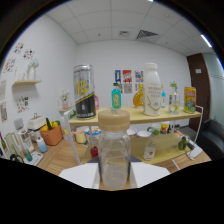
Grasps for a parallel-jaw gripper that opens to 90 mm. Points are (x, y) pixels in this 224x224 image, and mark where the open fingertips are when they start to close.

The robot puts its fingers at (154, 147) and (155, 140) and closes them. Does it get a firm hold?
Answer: Yes

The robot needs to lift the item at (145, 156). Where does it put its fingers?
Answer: [[146, 143], [156, 144]]

